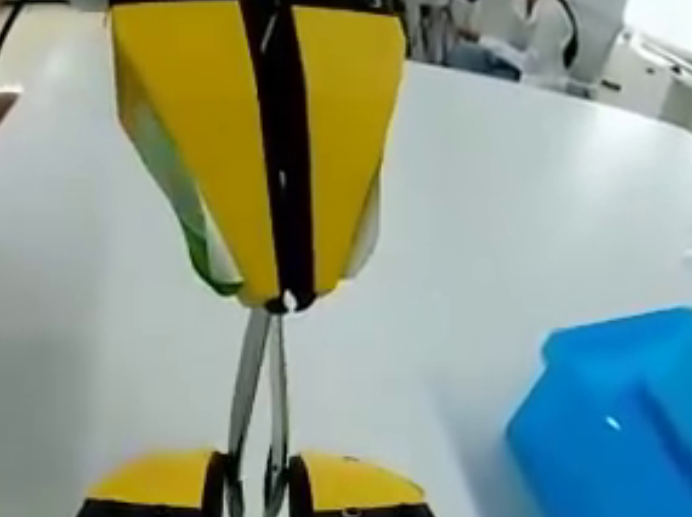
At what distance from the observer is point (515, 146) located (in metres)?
0.503

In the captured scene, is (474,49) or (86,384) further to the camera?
(474,49)

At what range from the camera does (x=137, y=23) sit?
2.75 inches

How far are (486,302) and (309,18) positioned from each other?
227 mm

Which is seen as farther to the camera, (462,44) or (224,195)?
(462,44)

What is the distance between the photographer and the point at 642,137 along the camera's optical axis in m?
0.731

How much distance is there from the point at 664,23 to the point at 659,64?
250.1cm

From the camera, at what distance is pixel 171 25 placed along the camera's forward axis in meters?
0.072

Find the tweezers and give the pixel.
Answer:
(258, 384)

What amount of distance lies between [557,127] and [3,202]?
0.612m

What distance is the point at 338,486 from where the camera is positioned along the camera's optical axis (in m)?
0.094

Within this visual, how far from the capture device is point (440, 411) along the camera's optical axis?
0.211 metres

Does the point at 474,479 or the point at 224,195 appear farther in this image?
the point at 474,479

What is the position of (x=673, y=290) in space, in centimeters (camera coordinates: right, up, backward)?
(26.1, -2.9, -34.6)

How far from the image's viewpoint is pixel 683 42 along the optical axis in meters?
4.348

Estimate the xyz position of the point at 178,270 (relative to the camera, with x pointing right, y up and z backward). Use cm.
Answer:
(-8.1, -0.6, -24.2)

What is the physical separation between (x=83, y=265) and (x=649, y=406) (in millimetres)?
300

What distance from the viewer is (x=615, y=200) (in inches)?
18.05
